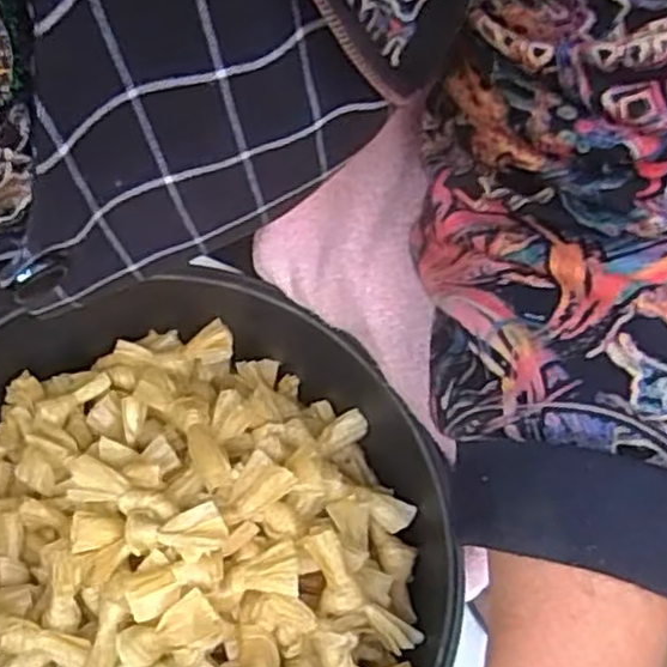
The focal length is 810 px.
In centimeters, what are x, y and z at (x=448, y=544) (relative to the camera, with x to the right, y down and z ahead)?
(5.7, 10.6, 40.2)

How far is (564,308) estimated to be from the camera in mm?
267

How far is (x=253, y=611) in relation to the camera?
0.399 metres

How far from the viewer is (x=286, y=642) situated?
0.396 m

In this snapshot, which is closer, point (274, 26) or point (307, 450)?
point (274, 26)

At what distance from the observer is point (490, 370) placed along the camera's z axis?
272mm

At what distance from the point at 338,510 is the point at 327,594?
0.051 m

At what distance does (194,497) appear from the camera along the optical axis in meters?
0.416

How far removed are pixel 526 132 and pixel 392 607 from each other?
27.4 cm

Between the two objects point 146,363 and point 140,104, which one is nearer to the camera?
point 140,104

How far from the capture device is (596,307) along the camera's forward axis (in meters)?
0.259

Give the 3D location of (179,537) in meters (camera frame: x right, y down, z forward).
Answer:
(-0.074, 0.097, 0.375)

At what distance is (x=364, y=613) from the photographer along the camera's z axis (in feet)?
1.364

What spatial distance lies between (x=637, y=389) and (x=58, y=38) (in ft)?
0.616

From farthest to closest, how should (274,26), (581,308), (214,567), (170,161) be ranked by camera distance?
(214,567) > (581,308) > (170,161) > (274,26)

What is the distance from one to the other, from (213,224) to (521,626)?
0.159m

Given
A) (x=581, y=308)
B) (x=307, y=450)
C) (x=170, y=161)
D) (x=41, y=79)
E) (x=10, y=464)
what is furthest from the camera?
(x=10, y=464)

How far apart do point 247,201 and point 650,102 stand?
122 millimetres

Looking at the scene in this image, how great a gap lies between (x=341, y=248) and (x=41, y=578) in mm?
238

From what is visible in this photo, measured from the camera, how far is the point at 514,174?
286mm

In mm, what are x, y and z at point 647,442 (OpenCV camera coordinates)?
(89, 32, 236)

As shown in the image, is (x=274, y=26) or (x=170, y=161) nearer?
(x=274, y=26)

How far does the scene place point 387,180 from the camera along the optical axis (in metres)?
0.373
